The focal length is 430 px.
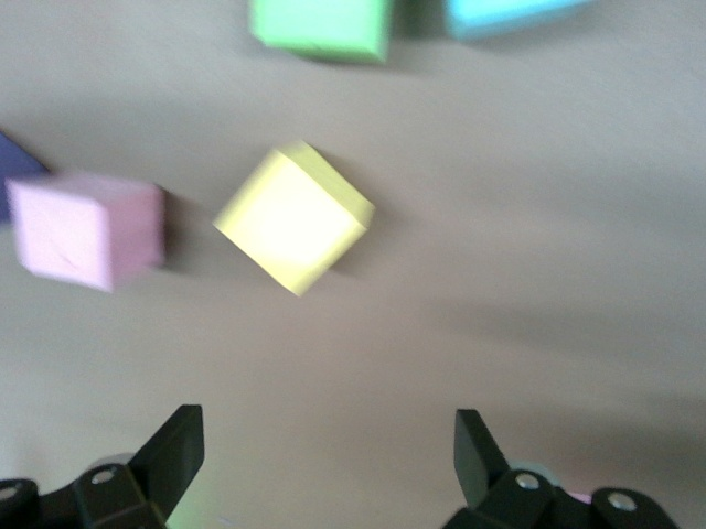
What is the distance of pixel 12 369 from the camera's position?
40.7cm

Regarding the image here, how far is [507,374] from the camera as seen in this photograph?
0.334 metres

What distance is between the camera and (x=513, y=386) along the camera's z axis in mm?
337

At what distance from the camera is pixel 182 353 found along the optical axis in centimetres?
37.1

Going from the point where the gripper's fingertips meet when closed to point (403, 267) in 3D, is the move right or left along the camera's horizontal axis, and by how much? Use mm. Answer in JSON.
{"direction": "right", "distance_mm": 45}

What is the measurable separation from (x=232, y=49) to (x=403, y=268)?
0.613 ft

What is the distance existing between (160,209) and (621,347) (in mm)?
360

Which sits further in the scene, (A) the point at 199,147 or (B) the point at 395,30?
(A) the point at 199,147

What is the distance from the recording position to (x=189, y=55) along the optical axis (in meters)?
0.280

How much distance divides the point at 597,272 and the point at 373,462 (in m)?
0.247

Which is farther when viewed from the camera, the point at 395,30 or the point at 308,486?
the point at 308,486

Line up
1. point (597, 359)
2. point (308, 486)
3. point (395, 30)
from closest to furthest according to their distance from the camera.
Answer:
point (395, 30), point (597, 359), point (308, 486)

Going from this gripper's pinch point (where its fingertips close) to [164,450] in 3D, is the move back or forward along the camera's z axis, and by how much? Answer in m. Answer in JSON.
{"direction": "back", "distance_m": 0.044}

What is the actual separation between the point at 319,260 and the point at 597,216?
0.186m

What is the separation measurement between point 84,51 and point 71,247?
135mm

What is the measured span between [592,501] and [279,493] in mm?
382

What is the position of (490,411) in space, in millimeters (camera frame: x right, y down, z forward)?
(110, 117, 349)

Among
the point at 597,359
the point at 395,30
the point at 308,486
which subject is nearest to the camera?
the point at 395,30

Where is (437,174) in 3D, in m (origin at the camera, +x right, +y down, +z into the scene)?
(0.054, -0.063, 0.286)

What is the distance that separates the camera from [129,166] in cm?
31.5

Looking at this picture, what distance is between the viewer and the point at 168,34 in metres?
0.278

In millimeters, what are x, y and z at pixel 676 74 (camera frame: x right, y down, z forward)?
(186, -113, 247)

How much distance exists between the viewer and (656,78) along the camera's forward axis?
249 mm

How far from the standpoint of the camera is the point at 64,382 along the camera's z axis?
15.89 inches

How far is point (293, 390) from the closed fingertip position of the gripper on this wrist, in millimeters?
213

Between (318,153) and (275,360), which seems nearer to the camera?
(318,153)

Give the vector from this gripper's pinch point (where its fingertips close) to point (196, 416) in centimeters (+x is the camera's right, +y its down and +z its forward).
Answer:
(-4.4, -1.2, -1.9)
